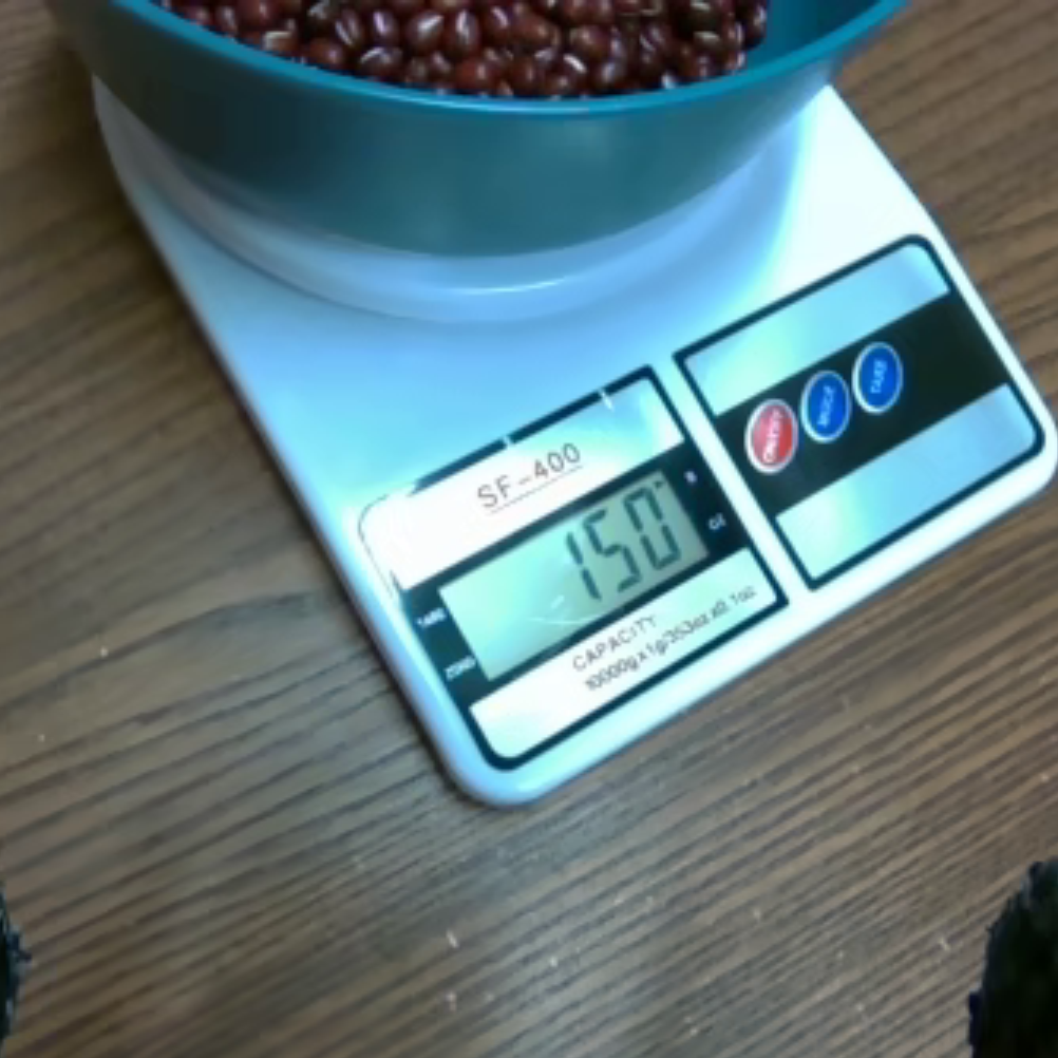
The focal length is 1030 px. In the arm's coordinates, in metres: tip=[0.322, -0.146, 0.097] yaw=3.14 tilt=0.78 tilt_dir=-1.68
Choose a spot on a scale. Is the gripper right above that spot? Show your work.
Scale: at (331, 413)
Where the gripper would land: (449, 922)
Offset right in the picture ~ -0.027 m
Offset up in the picture ~ 0.093 m
Picture right, in the arm's axes = (cos(yaw), sin(yaw)) = (cos(3.14), sin(3.14)) = (-1.000, 0.002)
Picture up, in the arm's axes = (-sin(yaw), cos(yaw)) = (-0.002, -1.000)
Move = offset right * picture right + offset up * picture up = -0.027 * (-1.000, 0.002) + 0.093 * (-0.002, -1.000) = (0.027, -0.093) m
Goal = tip + move = (0.322, -0.146) + (0.027, -0.093) = (0.349, -0.239) m
Distance to move = sqrt(0.027**2 + (-0.093)**2) = 0.097 m
Lined up (within 0.02 m)? 0.097 >= 0.02, so no
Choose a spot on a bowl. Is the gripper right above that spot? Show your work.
Bowl: at (448, 159)
Where the gripper would land: (449, 922)
Offset right in the picture ~ -0.008 m
Offset up in the picture ~ 0.098 m
Picture right, in the arm's axes = (cos(yaw), sin(yaw)) = (cos(3.14), sin(3.14)) = (-1.000, 0.002)
Picture up, in the arm's axes = (-sin(yaw), cos(yaw)) = (-0.002, -1.000)
Move = offset right * picture right + offset up * picture up = -0.008 * (-1.000, 0.002) + 0.098 * (-0.002, -1.000) = (0.008, -0.098) m
Goal = tip + move = (0.322, -0.146) + (0.008, -0.098) = (0.330, -0.244) m
Distance to move = sqrt(0.008**2 + (-0.098)**2) = 0.098 m
Lined up (within 0.02 m)? 0.098 >= 0.02, so no
